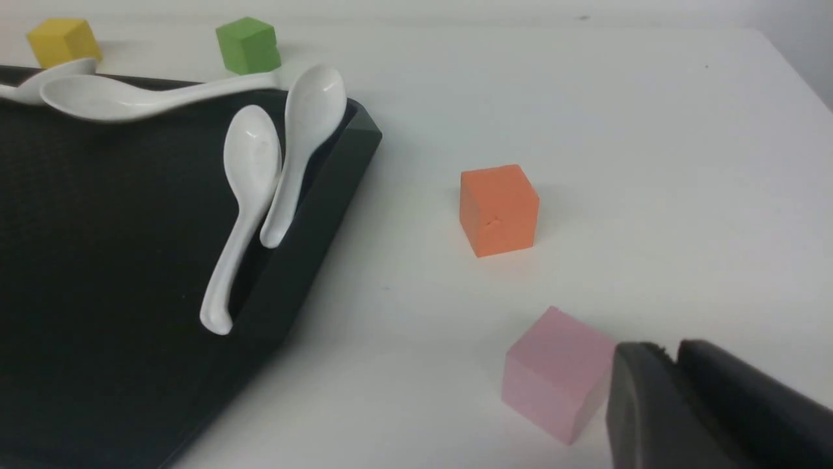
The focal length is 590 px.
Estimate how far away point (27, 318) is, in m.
0.29
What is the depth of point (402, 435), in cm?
24.6
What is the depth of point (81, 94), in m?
0.41
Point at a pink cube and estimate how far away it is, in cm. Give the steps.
Pixel: (553, 370)
Endpoints: (526, 418), (591, 326)
Size in the image = √((591 - 526)² + (418 - 326)²) = 113 px
True size ≈ 4.7 cm
Depth = focal length × true size / size in the image = 590 × 4.7 / 113 = 24.5 cm
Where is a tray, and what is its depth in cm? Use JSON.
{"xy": [97, 260], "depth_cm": 32.3}
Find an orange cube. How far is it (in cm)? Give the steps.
Pixel: (497, 208)
Endpoints: (493, 167), (506, 252)
Size in the image = √((506 - 493)² + (252 - 167)²) = 86 px
True size ≈ 4.7 cm
Depth = focal length × true size / size in the image = 590 × 4.7 / 86 = 32.2 cm
